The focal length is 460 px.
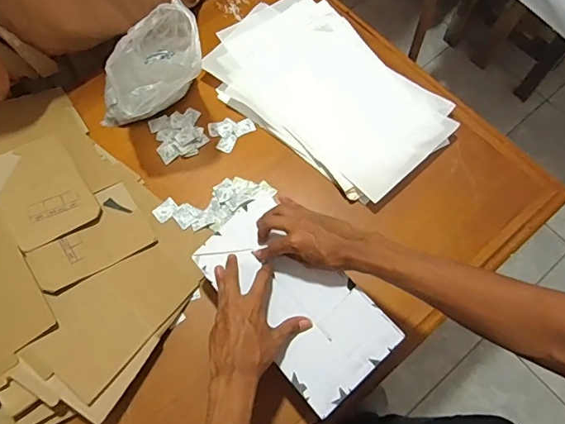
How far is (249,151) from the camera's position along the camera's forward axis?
84.2 cm

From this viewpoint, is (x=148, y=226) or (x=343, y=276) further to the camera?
(x=148, y=226)

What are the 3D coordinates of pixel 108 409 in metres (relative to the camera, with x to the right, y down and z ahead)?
(-0.245, 0.273, 0.650)

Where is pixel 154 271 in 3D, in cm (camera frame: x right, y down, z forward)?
(-21.0, 9.4, 74.1)

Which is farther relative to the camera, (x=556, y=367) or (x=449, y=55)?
(x=449, y=55)

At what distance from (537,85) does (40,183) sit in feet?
5.349

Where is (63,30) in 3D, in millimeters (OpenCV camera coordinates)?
(-377, -310, 747)

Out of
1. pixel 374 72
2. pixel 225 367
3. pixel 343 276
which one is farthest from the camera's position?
pixel 374 72

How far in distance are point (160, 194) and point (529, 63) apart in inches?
56.28

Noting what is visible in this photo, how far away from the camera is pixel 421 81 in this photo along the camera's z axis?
2.862 feet

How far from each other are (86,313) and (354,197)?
465mm

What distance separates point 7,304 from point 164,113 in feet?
1.377

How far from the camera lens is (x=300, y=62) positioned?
2.930 ft

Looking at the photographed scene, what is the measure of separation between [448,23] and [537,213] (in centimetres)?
120.7

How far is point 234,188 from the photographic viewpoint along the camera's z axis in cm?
81.1

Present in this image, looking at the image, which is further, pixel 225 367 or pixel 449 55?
pixel 449 55

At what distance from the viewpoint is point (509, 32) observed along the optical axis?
157.6cm

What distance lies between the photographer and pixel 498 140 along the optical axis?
82.8 cm

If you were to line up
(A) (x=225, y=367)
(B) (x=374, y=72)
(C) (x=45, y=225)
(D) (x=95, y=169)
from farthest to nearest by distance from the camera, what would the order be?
(B) (x=374, y=72)
(D) (x=95, y=169)
(C) (x=45, y=225)
(A) (x=225, y=367)

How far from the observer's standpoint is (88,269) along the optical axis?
2.340ft

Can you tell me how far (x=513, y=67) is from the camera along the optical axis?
1.665 m

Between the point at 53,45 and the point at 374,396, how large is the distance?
1.205m

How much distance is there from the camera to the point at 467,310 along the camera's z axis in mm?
489
